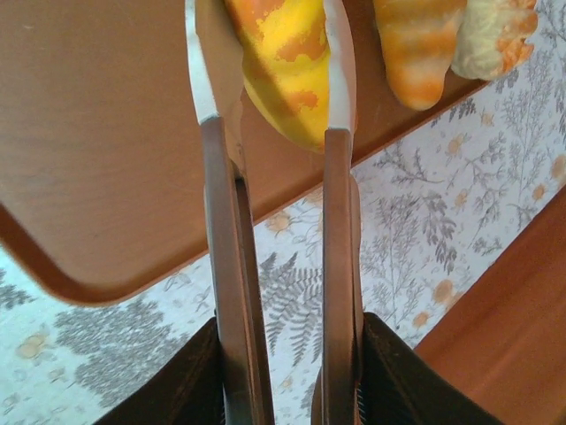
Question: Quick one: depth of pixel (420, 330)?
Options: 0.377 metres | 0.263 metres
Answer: 0.377 metres

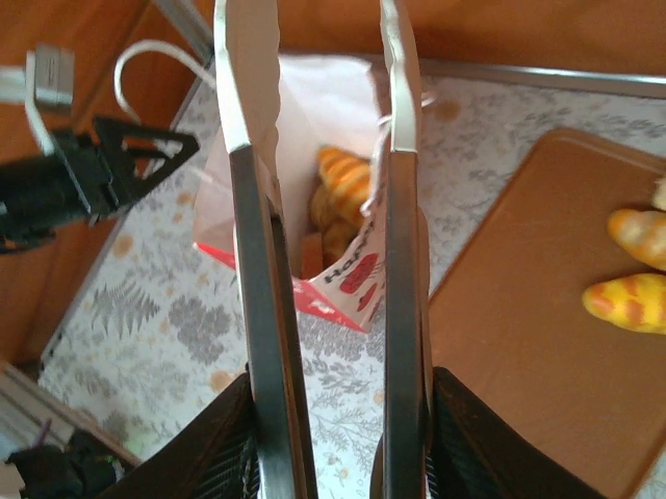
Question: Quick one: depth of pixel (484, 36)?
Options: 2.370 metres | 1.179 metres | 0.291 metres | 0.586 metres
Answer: 0.586 metres

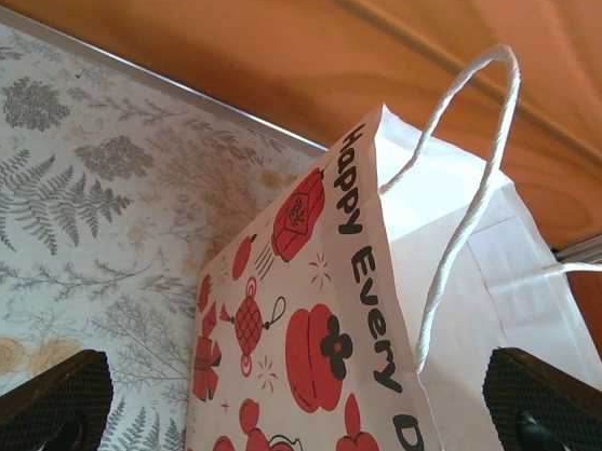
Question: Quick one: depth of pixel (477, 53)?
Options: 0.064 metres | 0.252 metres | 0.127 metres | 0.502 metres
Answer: 0.502 metres

